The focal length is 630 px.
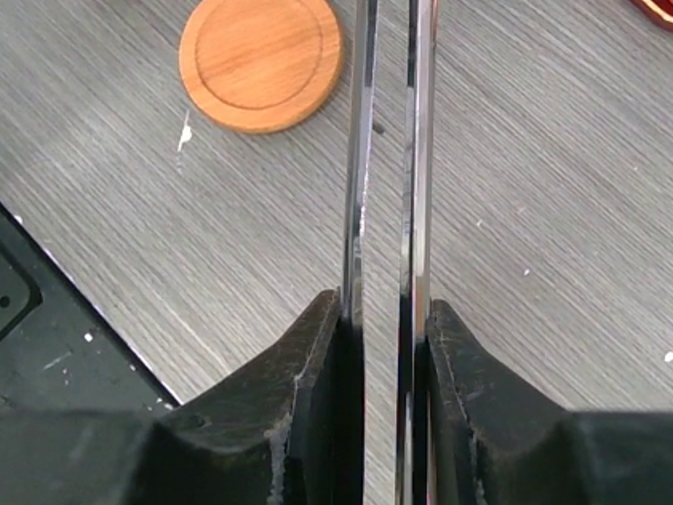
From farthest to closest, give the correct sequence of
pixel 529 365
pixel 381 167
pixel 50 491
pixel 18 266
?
1. pixel 18 266
2. pixel 381 167
3. pixel 529 365
4. pixel 50 491

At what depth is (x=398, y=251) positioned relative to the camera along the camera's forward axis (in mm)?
320

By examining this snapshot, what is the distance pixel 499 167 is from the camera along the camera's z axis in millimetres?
319

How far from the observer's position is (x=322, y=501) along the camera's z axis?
0.305ft

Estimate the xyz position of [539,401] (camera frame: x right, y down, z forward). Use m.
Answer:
(0.028, 0.020, 0.084)

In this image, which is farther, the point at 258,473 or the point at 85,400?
the point at 85,400

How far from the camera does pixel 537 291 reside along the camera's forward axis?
12.08 inches

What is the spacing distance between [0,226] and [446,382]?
1.107 feet

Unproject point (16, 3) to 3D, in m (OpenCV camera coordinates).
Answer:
(-0.187, -0.146, 0.380)

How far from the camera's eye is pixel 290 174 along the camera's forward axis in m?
0.337

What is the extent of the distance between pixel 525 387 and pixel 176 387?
27.1 centimetres

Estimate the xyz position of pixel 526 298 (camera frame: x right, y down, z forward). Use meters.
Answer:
(0.095, 0.023, 0.307)

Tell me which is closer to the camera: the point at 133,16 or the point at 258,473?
the point at 258,473

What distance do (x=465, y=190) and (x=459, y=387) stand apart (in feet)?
0.793

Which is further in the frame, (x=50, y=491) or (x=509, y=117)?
(x=509, y=117)

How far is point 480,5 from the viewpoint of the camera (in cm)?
33.2

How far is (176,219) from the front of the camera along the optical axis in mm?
344

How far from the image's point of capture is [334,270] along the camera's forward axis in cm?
32.6

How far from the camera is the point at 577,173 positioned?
31.1 cm

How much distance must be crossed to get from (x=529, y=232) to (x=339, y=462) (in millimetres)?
226

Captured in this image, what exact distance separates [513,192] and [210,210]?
16.1cm

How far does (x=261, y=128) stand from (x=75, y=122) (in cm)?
11.2

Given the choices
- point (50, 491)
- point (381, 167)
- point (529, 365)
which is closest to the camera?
point (50, 491)
